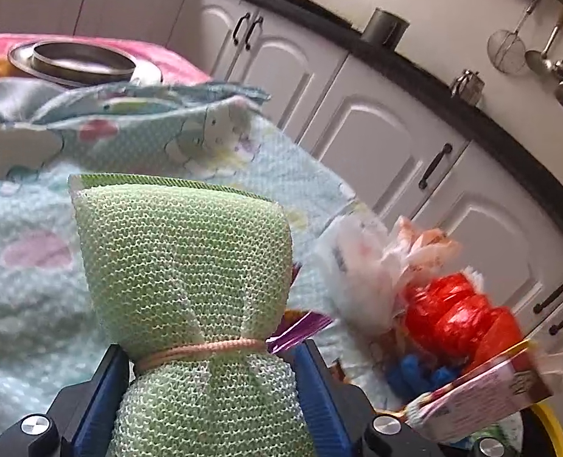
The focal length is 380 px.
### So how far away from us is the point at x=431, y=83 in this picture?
Close to 30.9 inches.

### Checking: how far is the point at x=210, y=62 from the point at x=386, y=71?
I'd say 27.9 inches.

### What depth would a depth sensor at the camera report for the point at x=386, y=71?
Its depth is about 33.7 inches.

